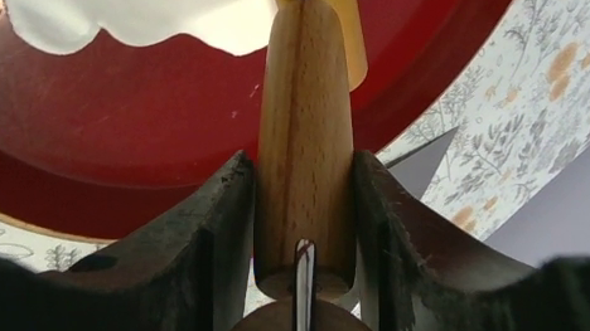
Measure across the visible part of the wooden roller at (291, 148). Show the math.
Real size ~ 2.3 cm
Opposite edges: (259, 148), (352, 148)
Size in pixels = 352 - 259 = 93 px
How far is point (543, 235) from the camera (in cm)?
65.2
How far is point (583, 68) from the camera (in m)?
0.509
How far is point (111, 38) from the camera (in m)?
0.190
